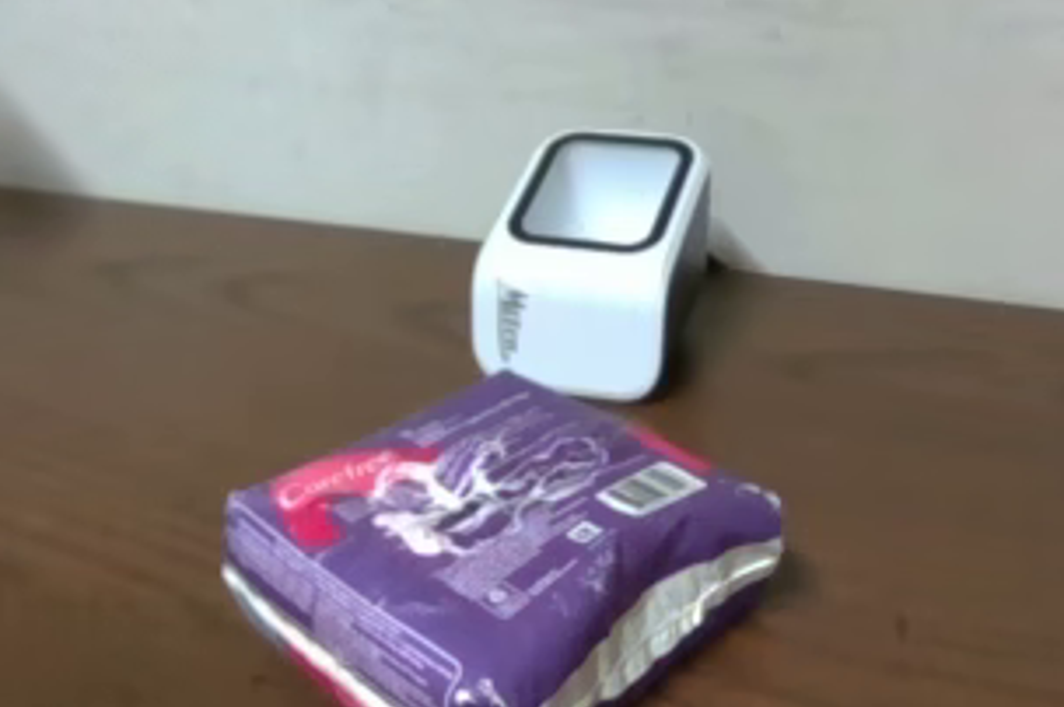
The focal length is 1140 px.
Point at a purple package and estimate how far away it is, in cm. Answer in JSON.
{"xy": [495, 561], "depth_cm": 30.7}
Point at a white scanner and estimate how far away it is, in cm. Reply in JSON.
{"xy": [593, 250], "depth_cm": 48.4}
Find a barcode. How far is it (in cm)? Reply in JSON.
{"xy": [656, 484], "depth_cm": 33.9}
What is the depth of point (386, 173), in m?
0.667
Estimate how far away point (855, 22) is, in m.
0.544
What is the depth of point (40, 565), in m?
0.402
